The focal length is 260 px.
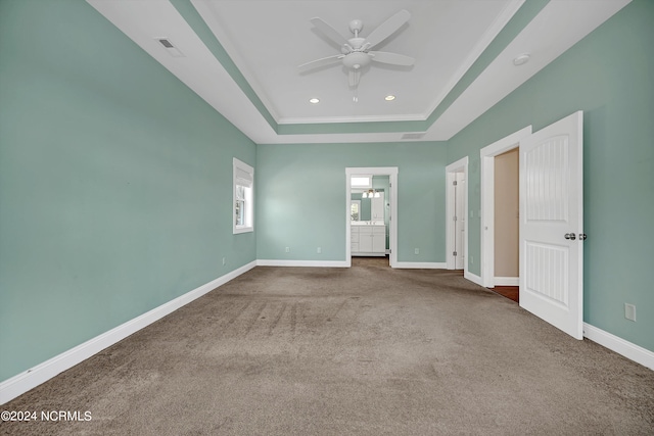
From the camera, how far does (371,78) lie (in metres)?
3.48

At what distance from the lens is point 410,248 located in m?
5.49

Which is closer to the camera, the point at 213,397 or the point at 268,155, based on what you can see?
the point at 213,397

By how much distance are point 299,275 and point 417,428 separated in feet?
11.8

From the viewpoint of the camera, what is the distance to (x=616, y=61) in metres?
2.02

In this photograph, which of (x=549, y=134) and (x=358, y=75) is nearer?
(x=549, y=134)

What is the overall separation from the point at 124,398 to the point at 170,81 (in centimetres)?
290

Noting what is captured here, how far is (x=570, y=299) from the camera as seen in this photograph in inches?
89.7

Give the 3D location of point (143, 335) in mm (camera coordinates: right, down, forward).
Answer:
(-1613, 1033, 2266)

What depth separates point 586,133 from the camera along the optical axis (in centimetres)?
228

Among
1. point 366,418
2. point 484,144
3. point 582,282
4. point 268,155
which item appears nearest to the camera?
point 366,418

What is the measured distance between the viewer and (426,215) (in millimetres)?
5449

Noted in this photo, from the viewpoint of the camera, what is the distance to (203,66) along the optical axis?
106 inches

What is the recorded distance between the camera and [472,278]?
14.2 ft

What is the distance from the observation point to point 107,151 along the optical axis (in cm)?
208

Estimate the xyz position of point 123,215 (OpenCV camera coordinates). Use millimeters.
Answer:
(-1759, -18, 2223)

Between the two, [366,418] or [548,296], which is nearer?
[366,418]

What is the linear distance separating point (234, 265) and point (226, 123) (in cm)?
241

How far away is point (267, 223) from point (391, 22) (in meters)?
4.34

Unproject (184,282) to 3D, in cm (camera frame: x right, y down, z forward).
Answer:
(-171, 77, 309)

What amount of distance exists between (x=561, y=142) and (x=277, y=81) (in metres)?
3.35

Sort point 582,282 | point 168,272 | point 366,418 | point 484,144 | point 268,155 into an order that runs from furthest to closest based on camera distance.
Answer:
point 268,155, point 484,144, point 168,272, point 582,282, point 366,418

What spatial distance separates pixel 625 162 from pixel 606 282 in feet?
3.16
